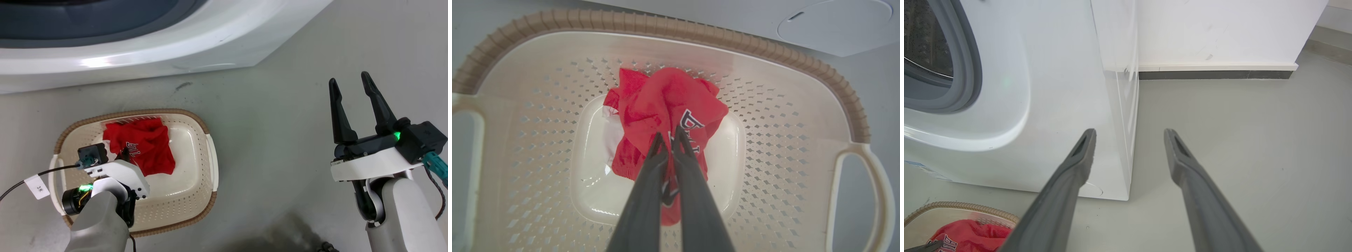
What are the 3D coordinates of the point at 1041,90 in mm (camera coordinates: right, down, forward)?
(-93, -37, 190)

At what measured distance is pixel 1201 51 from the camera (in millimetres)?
712

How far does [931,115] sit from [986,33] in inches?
9.73

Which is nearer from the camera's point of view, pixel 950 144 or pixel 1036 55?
pixel 1036 55

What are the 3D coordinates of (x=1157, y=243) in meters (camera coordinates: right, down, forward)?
(0.070, 0.272, 0.388)

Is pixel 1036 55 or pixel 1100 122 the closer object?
pixel 1036 55

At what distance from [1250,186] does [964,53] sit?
628mm

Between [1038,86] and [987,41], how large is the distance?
68 mm

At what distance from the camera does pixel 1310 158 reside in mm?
487

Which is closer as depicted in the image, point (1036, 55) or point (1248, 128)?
point (1036, 55)

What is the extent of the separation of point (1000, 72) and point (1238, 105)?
0.740 meters

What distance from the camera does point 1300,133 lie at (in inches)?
21.67

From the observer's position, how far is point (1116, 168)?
1.016 ft

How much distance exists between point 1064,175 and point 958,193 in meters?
0.677

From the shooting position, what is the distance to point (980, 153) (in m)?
0.321

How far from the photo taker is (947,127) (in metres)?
0.307

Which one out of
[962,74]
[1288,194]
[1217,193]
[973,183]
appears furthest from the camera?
[973,183]

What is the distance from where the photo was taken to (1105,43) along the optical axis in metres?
0.172

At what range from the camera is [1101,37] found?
0.520 ft

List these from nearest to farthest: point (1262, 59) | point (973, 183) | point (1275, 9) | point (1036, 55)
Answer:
point (1036, 55), point (973, 183), point (1275, 9), point (1262, 59)

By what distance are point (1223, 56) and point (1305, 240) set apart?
64.4cm

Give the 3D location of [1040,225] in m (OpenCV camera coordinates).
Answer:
(-0.029, 0.035, 0.058)

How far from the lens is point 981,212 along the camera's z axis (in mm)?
323
